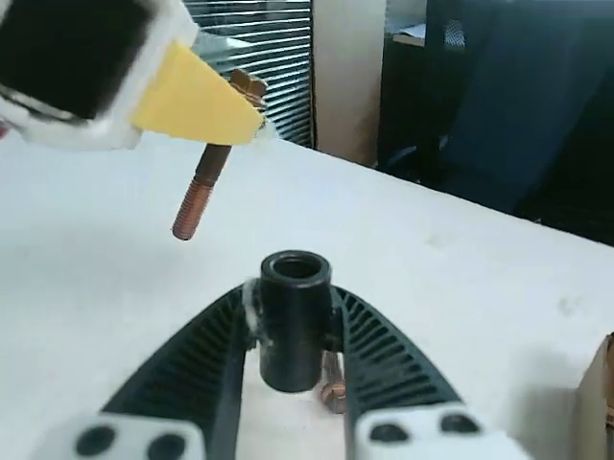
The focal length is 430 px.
Of the surface at column 29, row 316 and the surface at column 216, row 205, the one with the larger depth is the surface at column 216, row 205.
Given the black sleeve seen at column 293, row 317 and the surface at column 502, row 279, the farther one from the lens is the surface at column 502, row 279.
In camera coordinates, the surface at column 155, row 415 has a depth of 8.1 cm.
The estimated distance from the surface at column 232, row 386 to the black sleeve seen at column 293, row 317 is 2.4 cm.
In this photo, of the surface at column 302, row 241 and the surface at column 232, row 386, the one closer to the camera is the surface at column 232, row 386.
The distance between the camera and the surface at column 116, row 341 comes out to 27.1 cm.
